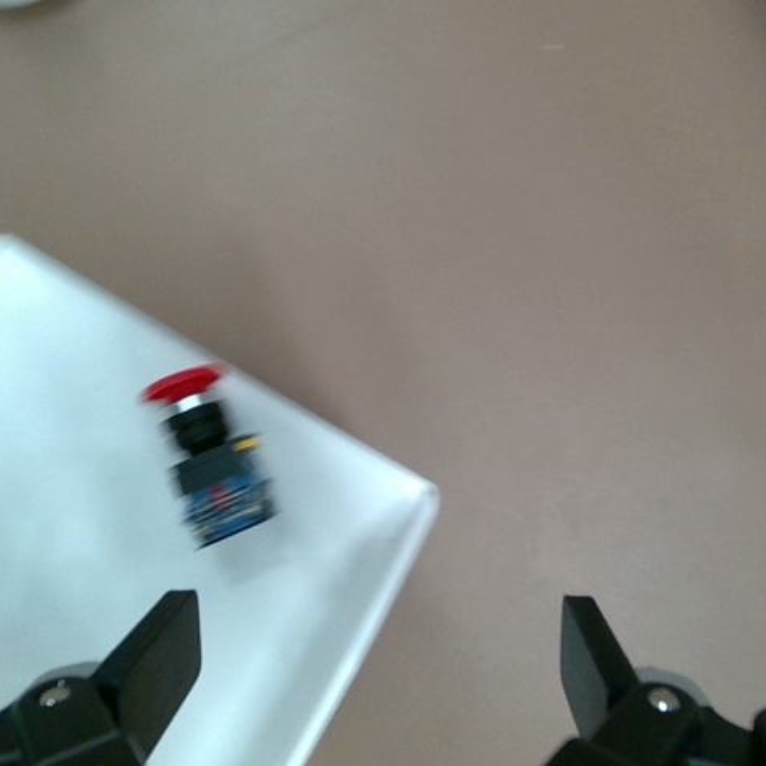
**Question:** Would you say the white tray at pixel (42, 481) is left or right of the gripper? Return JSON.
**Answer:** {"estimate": "left"}

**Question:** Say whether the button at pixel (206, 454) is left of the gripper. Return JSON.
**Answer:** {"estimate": true}

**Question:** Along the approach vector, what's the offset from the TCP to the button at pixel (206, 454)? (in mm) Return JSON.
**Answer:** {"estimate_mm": 123}

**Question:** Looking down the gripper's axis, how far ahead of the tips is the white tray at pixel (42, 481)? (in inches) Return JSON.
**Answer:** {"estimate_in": 5.9}

